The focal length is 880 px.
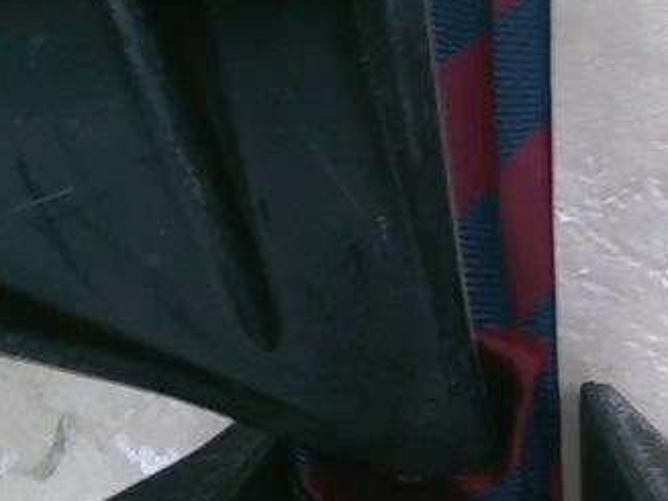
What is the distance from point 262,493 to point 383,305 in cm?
2.8

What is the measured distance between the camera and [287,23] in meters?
0.082

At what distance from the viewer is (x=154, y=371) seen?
100mm

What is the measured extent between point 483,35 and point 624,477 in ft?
0.296

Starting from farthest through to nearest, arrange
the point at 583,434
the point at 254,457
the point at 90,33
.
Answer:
the point at 583,434 > the point at 254,457 > the point at 90,33

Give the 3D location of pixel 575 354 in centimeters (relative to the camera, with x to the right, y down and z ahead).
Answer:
(4.2, 1.8, 15.0)

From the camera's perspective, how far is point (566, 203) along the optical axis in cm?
15.4

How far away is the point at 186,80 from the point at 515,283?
0.277ft

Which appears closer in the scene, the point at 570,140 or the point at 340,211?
the point at 340,211

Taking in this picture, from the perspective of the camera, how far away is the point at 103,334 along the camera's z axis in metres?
0.097

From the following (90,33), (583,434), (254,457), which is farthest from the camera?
(583,434)

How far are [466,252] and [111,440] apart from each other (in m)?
0.071

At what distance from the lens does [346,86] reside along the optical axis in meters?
0.085

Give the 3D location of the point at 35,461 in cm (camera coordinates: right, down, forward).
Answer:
(-5.2, 3.7, 16.8)

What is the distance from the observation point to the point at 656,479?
9.3 cm

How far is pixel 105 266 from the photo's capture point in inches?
3.69

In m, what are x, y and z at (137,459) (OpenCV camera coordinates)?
(-0.034, 0.037, 0.164)

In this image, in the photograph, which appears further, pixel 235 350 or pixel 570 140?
pixel 570 140

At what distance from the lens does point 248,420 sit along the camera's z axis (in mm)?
106

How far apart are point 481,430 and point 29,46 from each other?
0.068m

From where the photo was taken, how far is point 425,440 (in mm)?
112

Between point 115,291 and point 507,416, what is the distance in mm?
53
